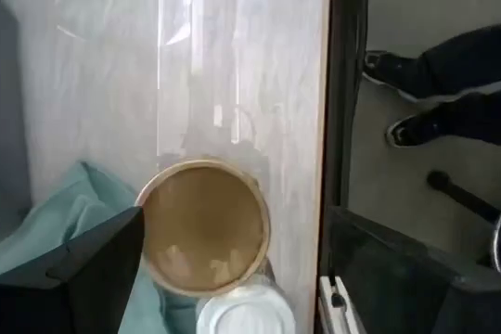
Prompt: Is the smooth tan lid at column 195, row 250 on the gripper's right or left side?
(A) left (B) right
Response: (A)

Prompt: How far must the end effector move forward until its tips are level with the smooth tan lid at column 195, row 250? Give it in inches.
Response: 0.5 inches

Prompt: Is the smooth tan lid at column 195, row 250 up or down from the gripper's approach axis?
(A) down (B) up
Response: (A)

